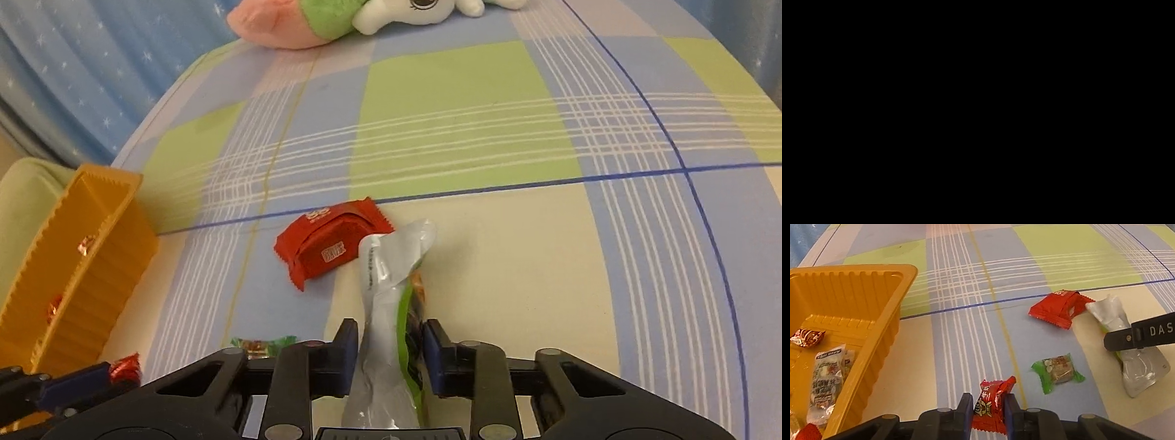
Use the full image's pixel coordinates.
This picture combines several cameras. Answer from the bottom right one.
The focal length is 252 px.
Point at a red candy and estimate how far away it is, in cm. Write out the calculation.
Location: (992, 406)
Edges: (987, 431), (997, 380)
Apparent span = √((997 − 987)² + (431 − 380)²) = 52 px
Real span ≈ 3.3 cm
Distance = focal length × real span / apparent span = 252 × 3.3 / 52 = 16.0 cm
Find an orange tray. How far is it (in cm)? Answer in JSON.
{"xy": [827, 287], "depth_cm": 25.8}
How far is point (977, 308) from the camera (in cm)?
28.6
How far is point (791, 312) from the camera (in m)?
0.26
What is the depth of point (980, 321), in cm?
27.4
